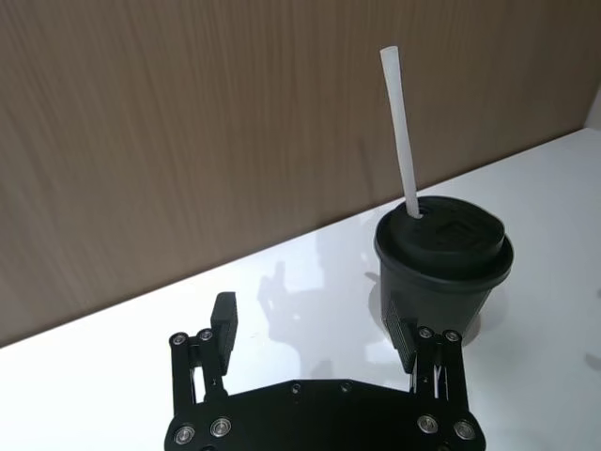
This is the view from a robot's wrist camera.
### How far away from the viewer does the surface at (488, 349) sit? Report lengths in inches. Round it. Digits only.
12

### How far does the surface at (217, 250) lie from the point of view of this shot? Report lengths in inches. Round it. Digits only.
15

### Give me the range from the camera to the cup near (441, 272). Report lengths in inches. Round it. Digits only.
9

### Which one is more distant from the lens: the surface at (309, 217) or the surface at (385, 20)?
surface at (309, 217)

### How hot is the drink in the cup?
Can't tell from the photo.

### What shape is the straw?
It is long, thin and straight.

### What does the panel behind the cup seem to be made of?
It seems to be made of wood or a wood-look laminate.

